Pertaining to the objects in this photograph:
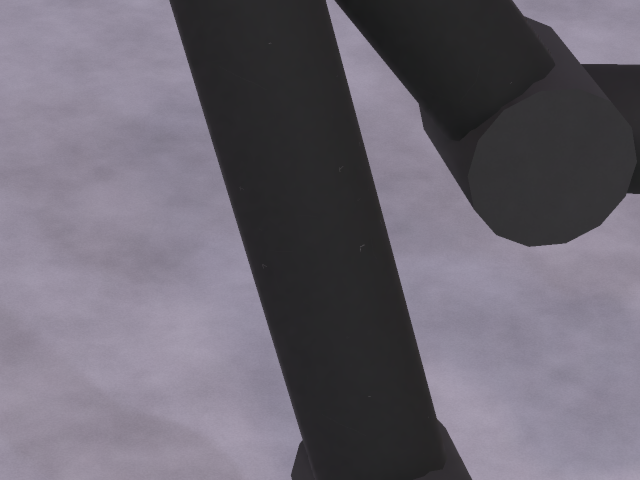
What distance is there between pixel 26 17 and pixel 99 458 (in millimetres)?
454

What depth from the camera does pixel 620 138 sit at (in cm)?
71.0

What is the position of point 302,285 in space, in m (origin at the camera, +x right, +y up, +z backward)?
(-0.005, -0.013, -0.667)

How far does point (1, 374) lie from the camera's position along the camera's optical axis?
1004 millimetres

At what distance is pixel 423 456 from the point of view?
706 millimetres

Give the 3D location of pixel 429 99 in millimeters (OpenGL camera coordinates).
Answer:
(32, 41, -698)

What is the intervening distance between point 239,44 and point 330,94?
3.2 centimetres

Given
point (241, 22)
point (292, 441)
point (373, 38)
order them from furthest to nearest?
point (292, 441), point (373, 38), point (241, 22)

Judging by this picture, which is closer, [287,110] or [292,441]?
[287,110]

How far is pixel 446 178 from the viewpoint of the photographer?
1.18m

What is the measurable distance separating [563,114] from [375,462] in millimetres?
116

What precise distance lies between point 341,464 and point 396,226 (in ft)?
1.44

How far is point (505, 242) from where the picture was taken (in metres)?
1.12

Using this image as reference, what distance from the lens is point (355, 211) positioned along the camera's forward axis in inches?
26.06

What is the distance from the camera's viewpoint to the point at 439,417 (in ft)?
3.23

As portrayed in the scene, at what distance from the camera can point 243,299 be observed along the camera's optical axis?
1.07 meters

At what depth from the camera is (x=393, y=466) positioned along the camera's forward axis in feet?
2.30

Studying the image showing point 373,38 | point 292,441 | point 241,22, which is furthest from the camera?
point 292,441

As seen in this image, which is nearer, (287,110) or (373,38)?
(287,110)

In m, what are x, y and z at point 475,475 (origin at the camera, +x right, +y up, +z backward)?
(0.061, -0.093, -0.947)

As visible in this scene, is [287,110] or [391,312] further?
[391,312]

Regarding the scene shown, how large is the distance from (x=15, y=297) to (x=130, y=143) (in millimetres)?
165
